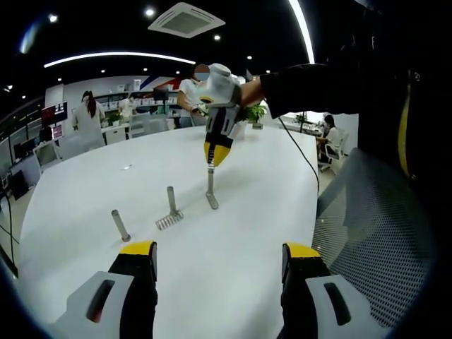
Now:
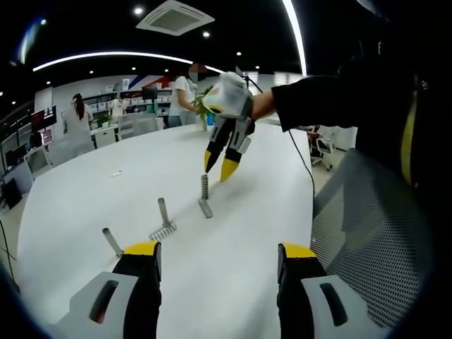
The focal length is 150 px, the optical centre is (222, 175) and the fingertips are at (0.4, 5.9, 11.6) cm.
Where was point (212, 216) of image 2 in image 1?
[217, 207]
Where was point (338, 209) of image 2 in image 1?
[341, 209]
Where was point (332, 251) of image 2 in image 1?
[334, 249]
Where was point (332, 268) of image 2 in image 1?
[334, 267]
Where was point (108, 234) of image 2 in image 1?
[116, 216]
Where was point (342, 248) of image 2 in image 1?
[344, 247]
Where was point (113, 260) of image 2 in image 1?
[118, 242]
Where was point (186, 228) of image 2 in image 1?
[192, 218]
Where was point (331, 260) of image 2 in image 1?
[333, 259]
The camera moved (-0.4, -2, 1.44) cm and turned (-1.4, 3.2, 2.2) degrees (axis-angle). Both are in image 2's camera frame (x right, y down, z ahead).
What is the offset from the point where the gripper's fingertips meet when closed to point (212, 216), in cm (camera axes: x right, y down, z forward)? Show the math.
Same point in image 1: (217, 207)
Lens distortion: small
Corrected for the turn = (217, 207) rotated by (1.4, -3.2, -2.2) degrees = (210, 204)
Disparity in y = 204 - 216 = -12 px
Pixels from centre = 204 - 175 = 29 px
Depth = (focal length * move down - pixels from centre * move ahead) / disparity = (150 * (-2) - 29 * 1.44) / (-12) = (-300 - 41.76) / (-12) = -341.76 / (-12) = 28.5 cm
Right of the camera ~ -2.1 cm
Down from the camera ~ 7.9 cm
From the fingertips = (right, down, depth) - fingertips = (-2.1, 7.9, 28.5) - (0.4, 5.9, 11.6) = (-2.5, 2.0, 16.9) cm
Between the fingers? no
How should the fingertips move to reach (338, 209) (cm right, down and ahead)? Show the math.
Same point in image 1: (341, 209)
Lens distortion: too large to triangulate
Estimated depth ~ 23.5 cm
Right of the camera ~ 23.9 cm
Down from the camera ~ 6.9 cm
From the fingertips = (right, down, depth) - fingertips = (23.9, 6.9, 23.5) - (0.4, 5.9, 11.6) = (23.5, 1.0, 11.9) cm
Between the fingers? no
